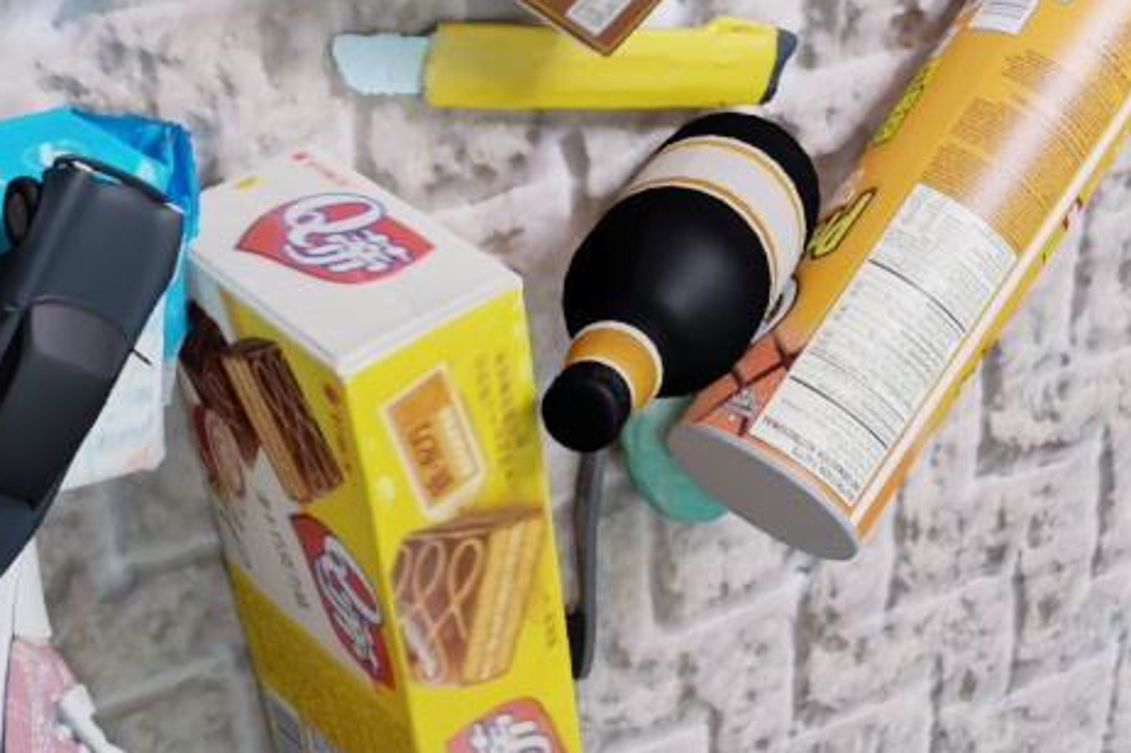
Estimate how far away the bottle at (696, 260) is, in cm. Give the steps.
Edge pixels: (789, 133), (554, 441)
True span ≈ 11.6 cm
Apparent span = √((789 - 554)² + (441 - 133)²) = 387 px
Focal length ≈ 2240 px
Distance = focal length × true span / apparent span = 2240 × 11.6 / 387 = 67.1 cm
